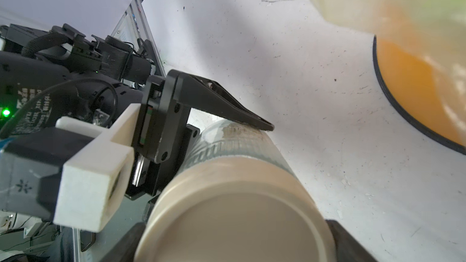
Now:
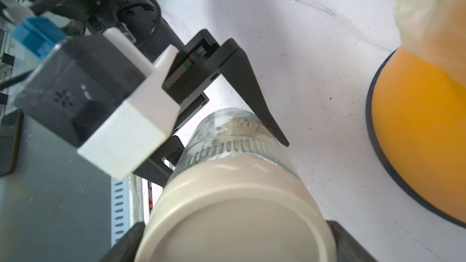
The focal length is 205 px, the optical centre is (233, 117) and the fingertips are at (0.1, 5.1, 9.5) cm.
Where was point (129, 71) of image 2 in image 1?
[75, 142]
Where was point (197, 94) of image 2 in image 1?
[174, 128]
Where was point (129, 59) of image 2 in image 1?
[78, 133]
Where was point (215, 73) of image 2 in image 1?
[175, 106]
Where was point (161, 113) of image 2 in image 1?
[107, 160]
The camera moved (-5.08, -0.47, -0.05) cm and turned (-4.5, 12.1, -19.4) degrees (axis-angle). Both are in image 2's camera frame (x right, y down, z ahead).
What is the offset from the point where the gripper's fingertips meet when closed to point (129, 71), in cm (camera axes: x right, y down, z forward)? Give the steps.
Match in image 1: (75, 142)
Lens distortion: small
Without the rotation = (75, 142) rotated by (4.5, -12.1, 19.4) degrees = (-5, 55)
Parallax in x = -5 - 129 = -134 px
Pixels from centre = -5 - 233 = -238 px
Depth = (focal length × move right - pixels from centre × move ahead) / parallax = (205 × (-5.08) - (-238) × (-0.05)) / (-134) = (-1041.4 - 11.9) / (-134) = -1053.3 / (-134) = 7.9 cm
Right of the camera ≈ -4.0 cm
Down from the camera ≈ -1.6 cm
Offset = (right, down, depth) - fingertips = (-4.0, -1.6, 7.9) - (0.1, 5.1, 9.5) = (-4.1, -6.7, -1.6) cm
Between the fingers? no
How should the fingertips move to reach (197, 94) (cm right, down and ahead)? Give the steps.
Match in image 1: (174, 128)
Lens distortion: small
Without the rotation = (174, 128) rotated by (4.5, -12.1, 19.4) degrees = (126, 83)
Parallax in x = 126 - 197 = -71 px
Pixels from centre = 126 - 233 = -107 px
Depth = (focal length × move right - pixels from centre × move ahead) / parallax = (205 × (-5.08) - (-107) × (-0.05)) / (-71) = (-1041.4 - 5.35) / (-71) = -1046.75 / (-71) = 14.7 cm
Right of the camera = (x - centre x) × depth / focal length = (197 - 233) × 14.7 / 205 = -2.6 cm
Down from the camera = (y - centre y) × depth / focal length = (94 - 117) × 14.7 / 205 = -1.6 cm
Offset = (right, down, depth) - fingertips = (-2.6, -1.6, 14.7) - (0.1, 5.1, 9.5) = (-2.7, -6.7, 5.2) cm
Between the fingers? no
